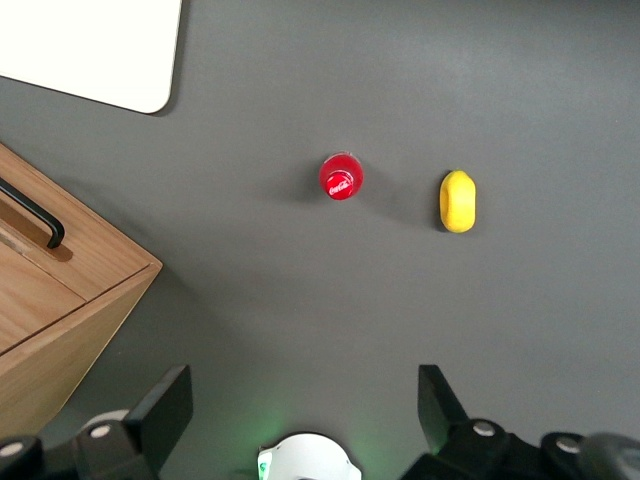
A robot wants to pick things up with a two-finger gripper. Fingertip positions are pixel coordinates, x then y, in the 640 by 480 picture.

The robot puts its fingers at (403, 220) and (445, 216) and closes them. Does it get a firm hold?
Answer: No

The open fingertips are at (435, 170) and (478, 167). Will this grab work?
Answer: No

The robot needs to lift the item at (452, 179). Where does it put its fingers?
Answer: [[433, 200], [476, 200]]

